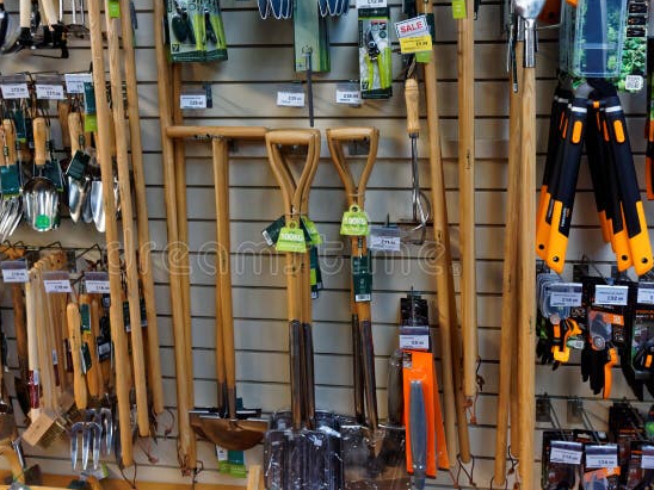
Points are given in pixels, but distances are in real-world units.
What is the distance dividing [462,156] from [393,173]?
0.30m

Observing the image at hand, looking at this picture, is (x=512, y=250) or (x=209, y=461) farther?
(x=209, y=461)

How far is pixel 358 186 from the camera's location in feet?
7.95

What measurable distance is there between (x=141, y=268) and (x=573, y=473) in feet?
5.33

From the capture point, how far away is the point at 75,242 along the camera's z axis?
9.02 feet

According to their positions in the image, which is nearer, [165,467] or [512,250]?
[512,250]

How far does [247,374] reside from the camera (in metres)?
2.81

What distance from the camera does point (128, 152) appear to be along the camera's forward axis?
2.59 m

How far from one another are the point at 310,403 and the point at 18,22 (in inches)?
67.2

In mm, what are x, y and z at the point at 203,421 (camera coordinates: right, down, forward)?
(-455, 650, 2678)

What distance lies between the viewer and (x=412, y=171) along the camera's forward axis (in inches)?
99.4

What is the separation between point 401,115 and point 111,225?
1047mm

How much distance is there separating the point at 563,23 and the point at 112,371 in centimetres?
193

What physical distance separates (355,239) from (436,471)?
86cm

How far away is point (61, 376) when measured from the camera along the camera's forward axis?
2.61 m

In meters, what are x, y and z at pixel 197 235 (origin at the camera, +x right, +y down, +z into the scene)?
(-0.48, -0.04, 2.71)

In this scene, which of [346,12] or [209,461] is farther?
[209,461]

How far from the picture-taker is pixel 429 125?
2.37m

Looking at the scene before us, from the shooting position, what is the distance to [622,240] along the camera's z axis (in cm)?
229

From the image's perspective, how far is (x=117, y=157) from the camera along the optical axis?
233 centimetres

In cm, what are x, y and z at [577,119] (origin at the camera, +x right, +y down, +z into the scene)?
(74, -37, 221)
